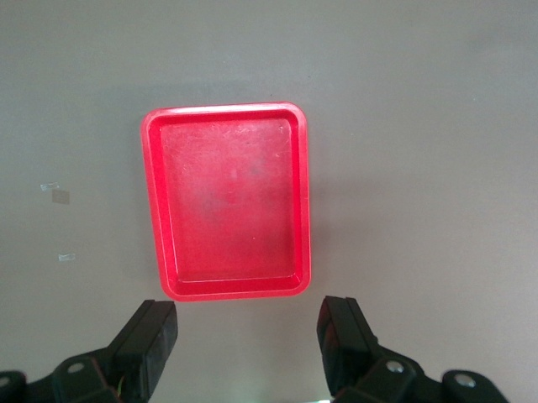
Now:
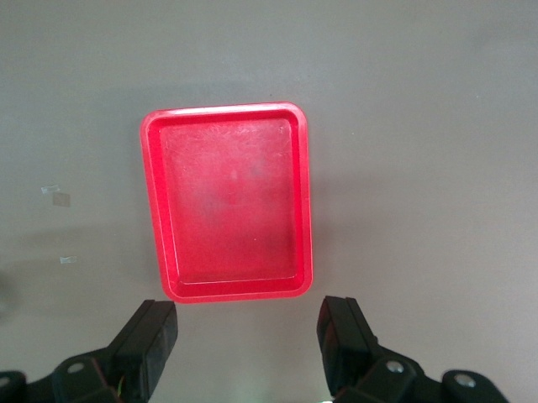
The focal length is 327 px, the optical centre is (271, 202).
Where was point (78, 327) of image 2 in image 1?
[76, 324]
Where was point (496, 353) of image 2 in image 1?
[491, 353]
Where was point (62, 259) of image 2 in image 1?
[61, 257]
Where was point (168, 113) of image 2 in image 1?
[169, 112]
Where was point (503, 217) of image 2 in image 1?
[499, 218]
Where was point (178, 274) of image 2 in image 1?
[177, 273]
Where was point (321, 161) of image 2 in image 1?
[320, 161]
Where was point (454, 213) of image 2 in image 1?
[451, 214]
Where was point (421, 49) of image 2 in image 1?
[420, 51]
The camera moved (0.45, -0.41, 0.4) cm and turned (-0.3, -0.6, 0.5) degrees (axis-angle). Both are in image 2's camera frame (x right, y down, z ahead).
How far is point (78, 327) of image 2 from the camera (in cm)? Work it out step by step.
Match in image 1: (76, 324)
Lens distortion: small
With the camera's turn undone = (76, 324) rotated by (0.3, 0.6, -0.5) degrees = (82, 323)
Disparity in x = 82 - 78 = 4 px, too small to triangulate
Depth ≈ 61.6 cm
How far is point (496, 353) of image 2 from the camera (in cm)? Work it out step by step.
Match in image 1: (491, 353)
Lens distortion: small
With the camera's turn undone = (491, 353) rotated by (0.3, 0.6, -0.5) degrees = (497, 350)
Disparity in y = 350 - 353 = -3 px, too small to triangulate
Depth ≈ 63.3 cm
